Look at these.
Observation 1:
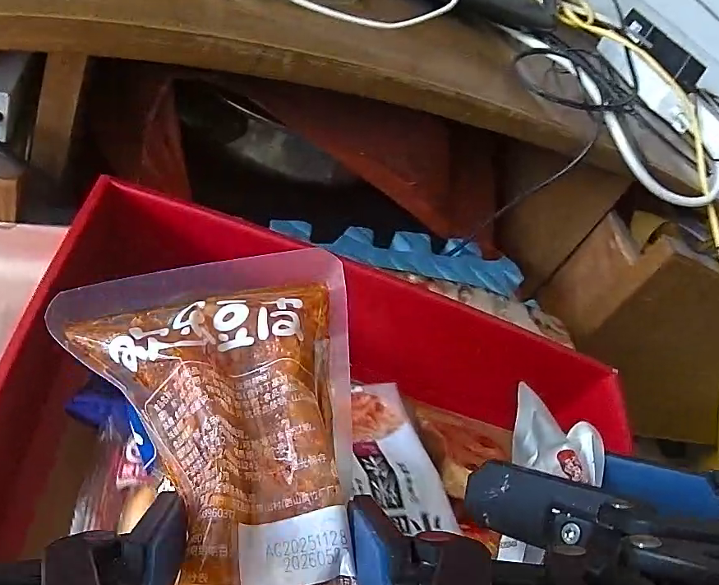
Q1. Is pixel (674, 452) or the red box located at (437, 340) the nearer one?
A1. The red box located at (437, 340) is the nearer one.

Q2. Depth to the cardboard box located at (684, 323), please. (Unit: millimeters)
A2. Its depth is about 478 mm.

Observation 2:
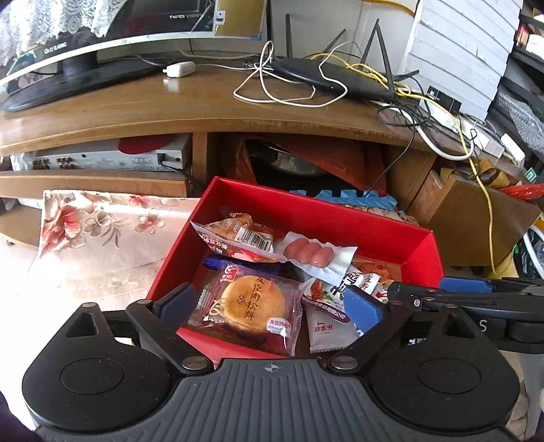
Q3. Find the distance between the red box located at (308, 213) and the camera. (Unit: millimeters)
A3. Around 300 mm.

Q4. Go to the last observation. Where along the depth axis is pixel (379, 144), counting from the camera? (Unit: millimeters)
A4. Roughly 551 mm.

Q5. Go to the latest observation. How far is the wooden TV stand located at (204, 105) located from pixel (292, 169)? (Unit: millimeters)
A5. Roughly 210 mm in a straight line.

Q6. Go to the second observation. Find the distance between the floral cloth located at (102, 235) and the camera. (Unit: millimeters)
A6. Roughly 291 mm.

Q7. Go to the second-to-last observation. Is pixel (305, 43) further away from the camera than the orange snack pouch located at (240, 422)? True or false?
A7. True

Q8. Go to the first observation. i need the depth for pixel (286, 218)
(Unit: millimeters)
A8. 412 mm or so.

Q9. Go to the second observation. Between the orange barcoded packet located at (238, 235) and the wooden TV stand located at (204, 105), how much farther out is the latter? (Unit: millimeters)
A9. Close to 74 mm.

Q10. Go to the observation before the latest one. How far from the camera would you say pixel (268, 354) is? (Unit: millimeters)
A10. Roughly 164 mm.

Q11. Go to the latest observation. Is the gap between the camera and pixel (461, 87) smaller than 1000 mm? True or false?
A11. True

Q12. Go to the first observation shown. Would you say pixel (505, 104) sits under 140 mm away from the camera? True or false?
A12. False

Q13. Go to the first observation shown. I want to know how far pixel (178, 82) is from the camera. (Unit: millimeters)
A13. Its depth is about 345 mm.

